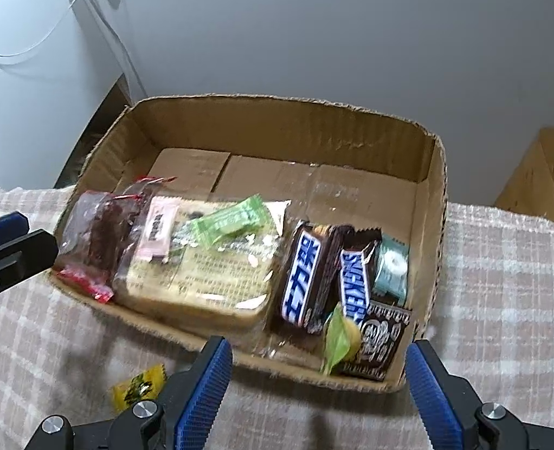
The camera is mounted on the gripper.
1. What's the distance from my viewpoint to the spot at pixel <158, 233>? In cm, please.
20.7cm
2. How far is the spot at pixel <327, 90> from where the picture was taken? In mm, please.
661mm
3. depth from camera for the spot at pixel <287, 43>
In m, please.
0.575m
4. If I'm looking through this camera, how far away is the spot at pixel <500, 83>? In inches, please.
20.1in
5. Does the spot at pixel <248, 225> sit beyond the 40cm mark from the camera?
no
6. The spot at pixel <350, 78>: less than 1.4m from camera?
yes
